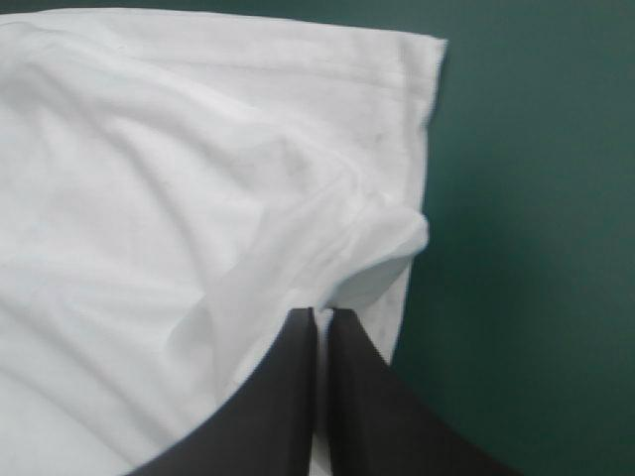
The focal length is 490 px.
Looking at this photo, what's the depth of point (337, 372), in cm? 9 centimetres
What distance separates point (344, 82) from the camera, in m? 0.22 metres
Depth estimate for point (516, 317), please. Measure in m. 0.20 metres
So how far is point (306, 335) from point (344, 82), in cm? 14 centimetres
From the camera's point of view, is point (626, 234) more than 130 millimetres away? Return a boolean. true
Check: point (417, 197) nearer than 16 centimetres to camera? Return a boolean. false
